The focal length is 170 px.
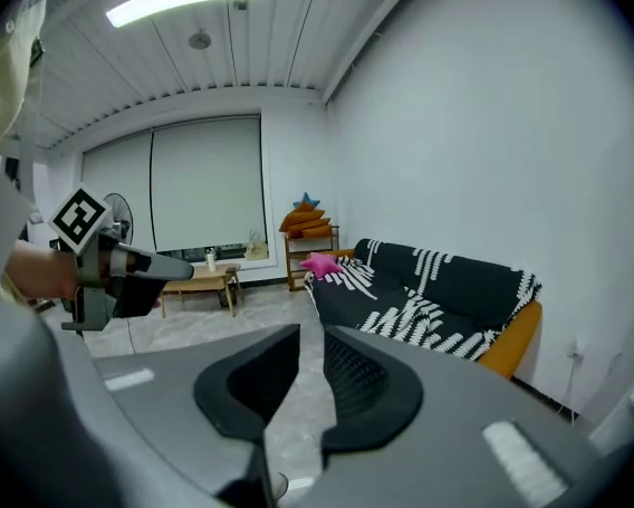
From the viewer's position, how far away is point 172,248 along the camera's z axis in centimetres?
199.8

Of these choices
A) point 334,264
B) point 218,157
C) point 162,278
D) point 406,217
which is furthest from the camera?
point 218,157

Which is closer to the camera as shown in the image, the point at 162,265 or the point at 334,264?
the point at 162,265

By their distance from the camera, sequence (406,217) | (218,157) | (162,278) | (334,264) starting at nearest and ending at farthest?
(162,278)
(406,217)
(334,264)
(218,157)

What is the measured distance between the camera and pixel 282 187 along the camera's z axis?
215.2 cm

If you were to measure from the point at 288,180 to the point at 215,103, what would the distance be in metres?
1.648

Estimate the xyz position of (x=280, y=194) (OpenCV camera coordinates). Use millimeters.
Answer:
(-489, -798, 2161)

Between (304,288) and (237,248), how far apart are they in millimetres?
1101

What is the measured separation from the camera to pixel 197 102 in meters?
1.548

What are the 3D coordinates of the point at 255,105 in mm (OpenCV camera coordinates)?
(-888, -2140, 1838)

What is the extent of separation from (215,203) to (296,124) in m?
1.631

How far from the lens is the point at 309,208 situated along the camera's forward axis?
6.676 ft

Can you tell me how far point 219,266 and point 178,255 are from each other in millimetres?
1019

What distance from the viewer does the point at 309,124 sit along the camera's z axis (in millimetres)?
2104

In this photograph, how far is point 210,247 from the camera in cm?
214.1

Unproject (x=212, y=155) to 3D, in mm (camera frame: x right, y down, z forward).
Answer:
(-1475, -1376, 1920)

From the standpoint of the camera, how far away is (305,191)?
7.281 ft

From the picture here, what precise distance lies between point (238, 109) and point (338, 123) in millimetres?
1489

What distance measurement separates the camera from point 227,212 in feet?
6.922

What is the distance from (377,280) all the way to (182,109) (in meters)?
3.360

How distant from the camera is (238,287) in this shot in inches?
74.55

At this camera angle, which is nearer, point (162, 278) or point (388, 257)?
point (162, 278)
